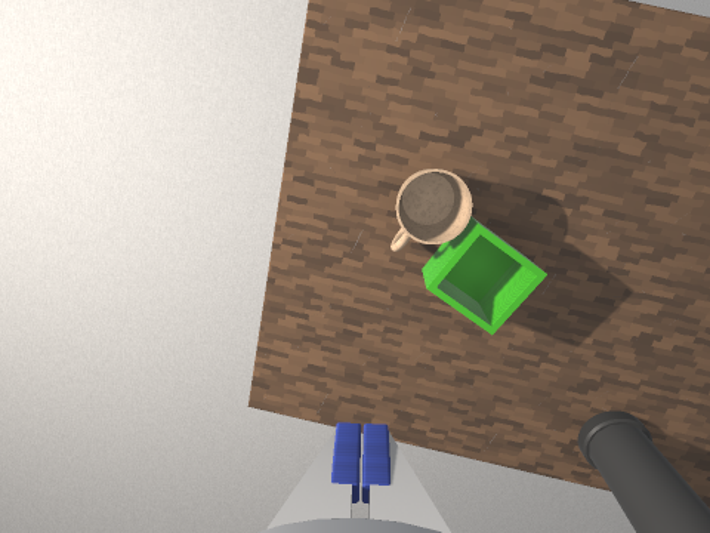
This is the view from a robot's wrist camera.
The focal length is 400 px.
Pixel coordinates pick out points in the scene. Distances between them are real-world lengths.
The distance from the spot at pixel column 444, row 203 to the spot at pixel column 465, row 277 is 10 cm.
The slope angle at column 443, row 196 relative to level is 0°.
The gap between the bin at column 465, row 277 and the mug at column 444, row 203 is 1 cm.
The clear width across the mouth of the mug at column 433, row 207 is 7 cm.
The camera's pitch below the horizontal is 73°.
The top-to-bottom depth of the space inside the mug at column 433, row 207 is 7 cm.
